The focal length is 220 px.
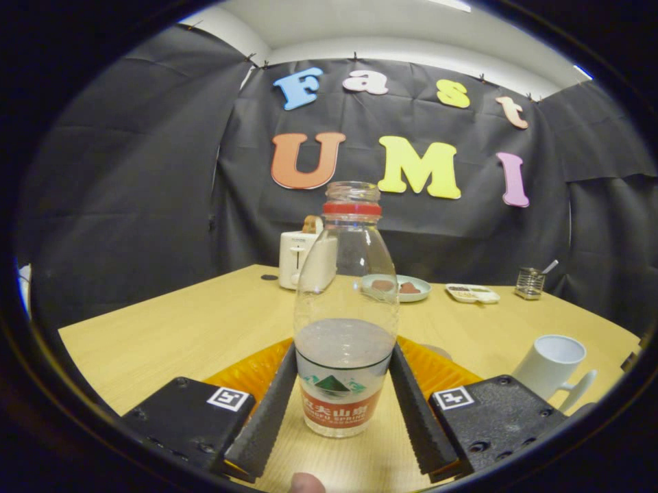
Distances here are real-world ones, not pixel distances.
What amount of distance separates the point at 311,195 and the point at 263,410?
0.836 metres

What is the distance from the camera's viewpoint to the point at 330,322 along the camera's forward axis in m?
0.103

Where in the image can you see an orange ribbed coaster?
(248, 373)

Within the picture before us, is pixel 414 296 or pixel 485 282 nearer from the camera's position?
pixel 414 296

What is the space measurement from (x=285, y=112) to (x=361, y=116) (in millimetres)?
358

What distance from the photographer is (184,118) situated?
64.7cm

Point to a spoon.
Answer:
(550, 268)

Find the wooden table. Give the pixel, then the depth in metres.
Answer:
(171, 335), 0.260 metres

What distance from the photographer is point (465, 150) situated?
0.777 metres

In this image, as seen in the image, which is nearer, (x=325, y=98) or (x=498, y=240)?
(x=498, y=240)

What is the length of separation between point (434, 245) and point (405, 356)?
2.522 feet

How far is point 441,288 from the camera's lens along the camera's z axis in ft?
2.042

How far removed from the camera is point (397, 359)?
0.110 meters

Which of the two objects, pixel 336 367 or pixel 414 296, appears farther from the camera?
pixel 414 296

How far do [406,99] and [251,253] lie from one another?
1096 millimetres

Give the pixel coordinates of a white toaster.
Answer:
(306, 260)

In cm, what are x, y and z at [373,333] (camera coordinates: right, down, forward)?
(2.2, 5.0, 10.3)

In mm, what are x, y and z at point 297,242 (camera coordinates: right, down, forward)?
(-78, -13, 542)

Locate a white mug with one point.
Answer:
(550, 371)

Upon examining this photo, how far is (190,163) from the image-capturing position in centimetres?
74.4

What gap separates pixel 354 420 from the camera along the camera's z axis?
0.105 meters

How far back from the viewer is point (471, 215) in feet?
2.508

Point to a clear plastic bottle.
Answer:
[345, 329]
